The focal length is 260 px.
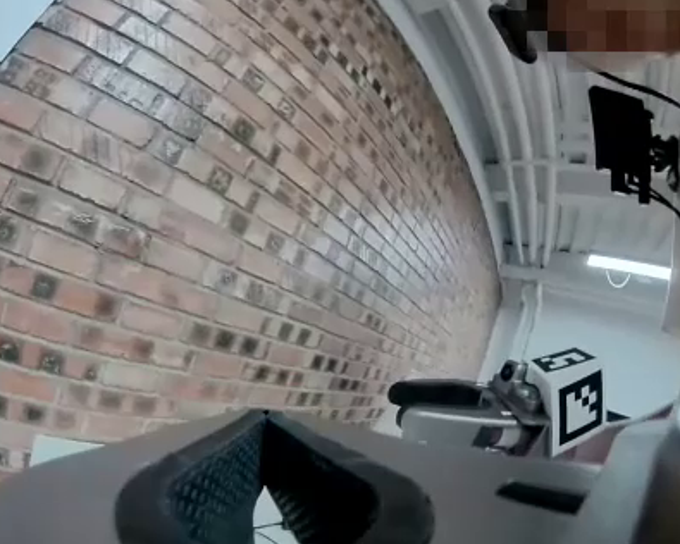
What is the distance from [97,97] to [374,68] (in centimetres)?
85.7

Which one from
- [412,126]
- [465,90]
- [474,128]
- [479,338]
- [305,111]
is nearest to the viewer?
[305,111]

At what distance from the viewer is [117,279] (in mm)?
326

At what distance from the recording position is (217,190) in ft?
1.48

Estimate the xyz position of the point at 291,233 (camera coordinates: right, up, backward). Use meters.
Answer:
(-0.112, 0.094, -0.612)

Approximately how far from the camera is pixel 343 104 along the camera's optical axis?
2.299 ft

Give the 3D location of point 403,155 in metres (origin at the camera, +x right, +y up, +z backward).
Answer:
(0.255, 0.438, -0.981)

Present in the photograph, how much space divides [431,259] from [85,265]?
1.31 metres

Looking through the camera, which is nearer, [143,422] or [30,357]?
[30,357]

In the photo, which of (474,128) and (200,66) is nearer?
(200,66)

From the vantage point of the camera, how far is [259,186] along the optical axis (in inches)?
20.64

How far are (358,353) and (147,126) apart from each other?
89.9 cm

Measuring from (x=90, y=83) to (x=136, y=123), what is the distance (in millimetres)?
109

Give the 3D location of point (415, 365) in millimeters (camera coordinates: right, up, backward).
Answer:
(422, -494, -1384)

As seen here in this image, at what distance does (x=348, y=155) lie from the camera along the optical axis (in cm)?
73.6

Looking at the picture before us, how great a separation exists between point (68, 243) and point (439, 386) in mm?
549

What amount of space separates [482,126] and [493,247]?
1120 mm

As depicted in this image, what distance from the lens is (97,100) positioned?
0.26 m

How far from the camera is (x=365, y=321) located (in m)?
0.92

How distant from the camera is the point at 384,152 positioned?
0.88m

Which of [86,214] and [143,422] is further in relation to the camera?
[143,422]

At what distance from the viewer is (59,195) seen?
237 mm

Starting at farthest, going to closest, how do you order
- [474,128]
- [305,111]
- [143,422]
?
[474,128] → [305,111] → [143,422]
